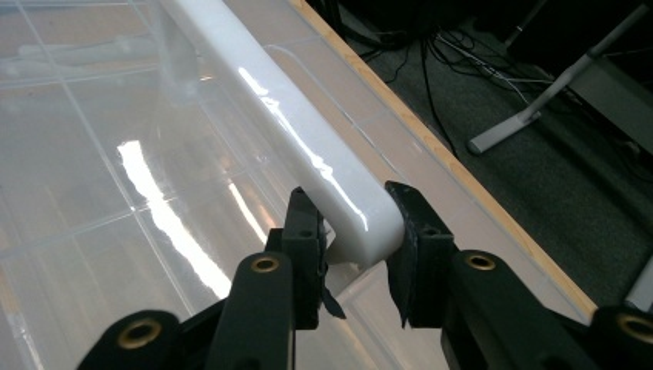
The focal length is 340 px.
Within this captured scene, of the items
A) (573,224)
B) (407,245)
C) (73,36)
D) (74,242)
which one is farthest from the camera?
(573,224)

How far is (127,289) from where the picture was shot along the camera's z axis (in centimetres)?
26.7

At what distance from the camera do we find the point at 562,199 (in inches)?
53.70

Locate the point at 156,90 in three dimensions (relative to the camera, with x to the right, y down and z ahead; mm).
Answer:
(-187, -107, 369)

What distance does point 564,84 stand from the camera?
4.298 feet

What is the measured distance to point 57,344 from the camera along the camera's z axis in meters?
0.240

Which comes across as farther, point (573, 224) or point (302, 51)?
point (573, 224)

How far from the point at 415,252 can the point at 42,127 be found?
1.266 feet

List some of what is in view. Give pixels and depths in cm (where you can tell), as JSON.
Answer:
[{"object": "white handle", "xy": [285, 131], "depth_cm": 9.3}, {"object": "clear lid", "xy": [116, 178]}]

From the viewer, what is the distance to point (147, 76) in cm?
37.5

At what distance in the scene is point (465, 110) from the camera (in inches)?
58.99

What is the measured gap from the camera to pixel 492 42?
5.959ft

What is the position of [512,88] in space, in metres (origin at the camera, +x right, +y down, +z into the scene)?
(0.932, -0.487, 1.656)

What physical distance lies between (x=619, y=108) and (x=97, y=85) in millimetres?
1635

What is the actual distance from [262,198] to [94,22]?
304 mm

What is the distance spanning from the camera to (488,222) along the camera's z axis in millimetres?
385

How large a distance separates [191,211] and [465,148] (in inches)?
50.89
